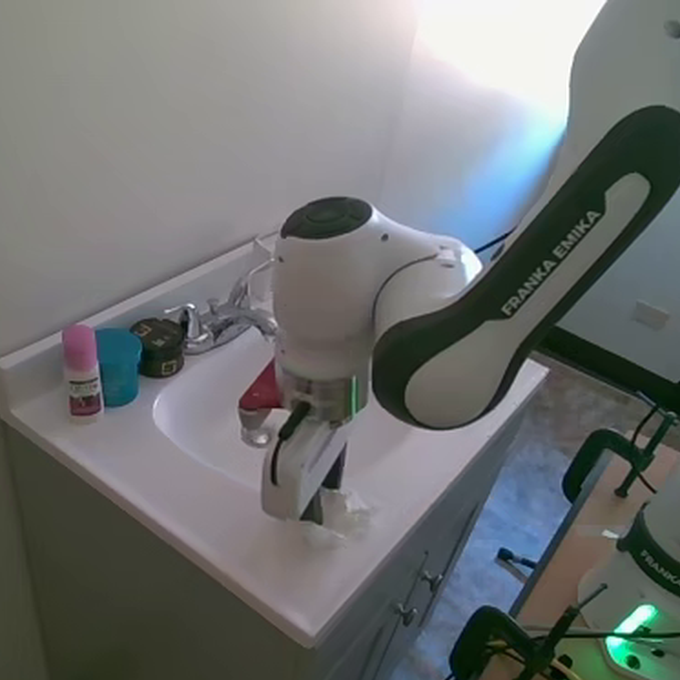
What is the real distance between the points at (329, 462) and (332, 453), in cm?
1.0
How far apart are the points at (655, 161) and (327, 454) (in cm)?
35.6
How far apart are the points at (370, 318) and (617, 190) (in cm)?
20.5
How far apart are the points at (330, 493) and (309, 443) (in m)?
0.18
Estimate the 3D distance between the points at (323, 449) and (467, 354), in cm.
20.8
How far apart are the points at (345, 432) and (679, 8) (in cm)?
42.0
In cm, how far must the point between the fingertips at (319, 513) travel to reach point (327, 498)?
2.0
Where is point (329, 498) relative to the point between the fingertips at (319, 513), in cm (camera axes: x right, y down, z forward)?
1.0, -1.5, 0.9
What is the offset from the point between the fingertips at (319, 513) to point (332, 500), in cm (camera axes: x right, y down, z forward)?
1.4, -1.3, 0.8
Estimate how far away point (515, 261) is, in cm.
45.5
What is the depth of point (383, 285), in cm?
56.8
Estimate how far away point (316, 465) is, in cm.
65.0
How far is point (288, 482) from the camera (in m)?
0.61
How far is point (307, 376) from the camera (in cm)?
60.1
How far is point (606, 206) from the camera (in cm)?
43.3
